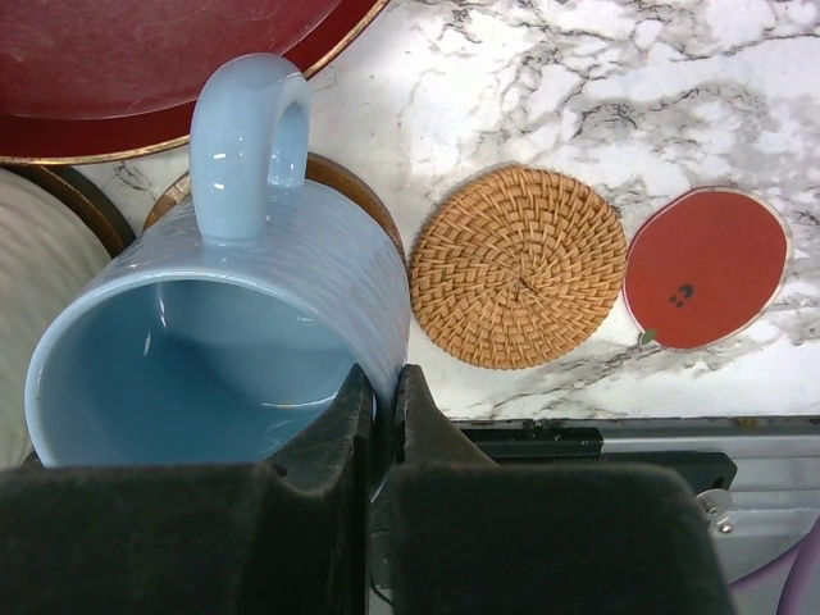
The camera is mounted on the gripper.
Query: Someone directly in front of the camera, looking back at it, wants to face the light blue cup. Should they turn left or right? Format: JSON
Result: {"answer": "right"}
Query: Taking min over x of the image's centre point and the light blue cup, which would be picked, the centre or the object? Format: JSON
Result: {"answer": "the object"}
